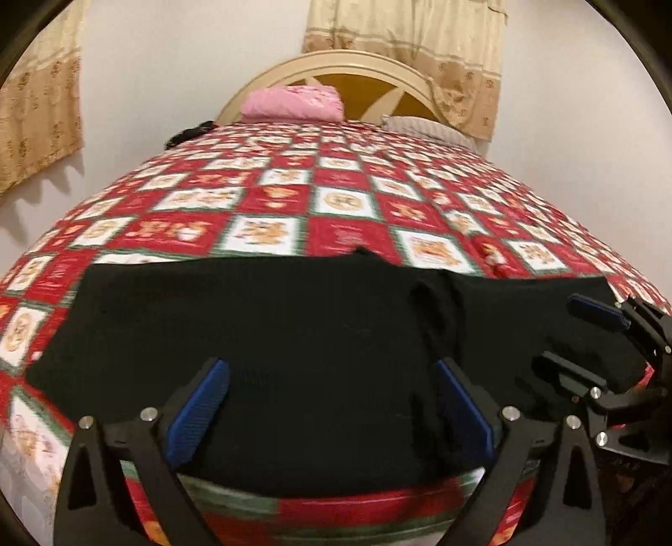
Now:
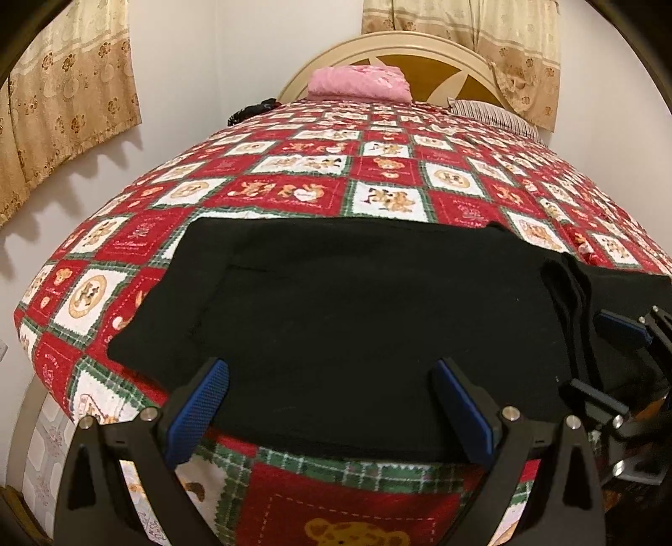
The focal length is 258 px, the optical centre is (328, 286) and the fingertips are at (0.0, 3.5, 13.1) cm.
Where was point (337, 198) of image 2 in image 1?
[212, 235]
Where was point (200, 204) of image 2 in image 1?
[104, 246]
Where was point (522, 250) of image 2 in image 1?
[384, 276]
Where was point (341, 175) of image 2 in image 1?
[227, 209]
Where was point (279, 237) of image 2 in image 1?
[139, 283]
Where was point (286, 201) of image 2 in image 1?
[170, 241]
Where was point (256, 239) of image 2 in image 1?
[121, 287]
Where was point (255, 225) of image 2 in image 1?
[125, 272]
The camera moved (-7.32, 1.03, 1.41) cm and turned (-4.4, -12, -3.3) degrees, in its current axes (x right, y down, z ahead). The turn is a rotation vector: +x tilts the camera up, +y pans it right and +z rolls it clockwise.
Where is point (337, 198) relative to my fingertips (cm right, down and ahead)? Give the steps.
In image 1: (212, 235)
Lens distortion: too large to triangulate
Estimated depth: about 25.1 cm
Right of the camera: about 1.0 cm
Down from the camera: about -8.9 cm
From the fingertips = (right, down, depth) - fingertips = (1.0, -8.9, 25.1) - (0.0, 3.5, 13.1) = (1.0, -12.4, 12.0) cm
Between the fingers? no
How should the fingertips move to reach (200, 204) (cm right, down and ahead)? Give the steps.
In image 1: (104, 246)
Lens distortion: too large to triangulate
Estimated depth: about 25.4 cm
Right of the camera: about -14.3 cm
Down from the camera: about -9.2 cm
From the fingertips = (right, down, depth) - fingertips = (-14.3, -9.2, 25.4) - (0.0, 3.5, 13.1) = (-14.3, -12.7, 12.3) cm
Between the fingers? no
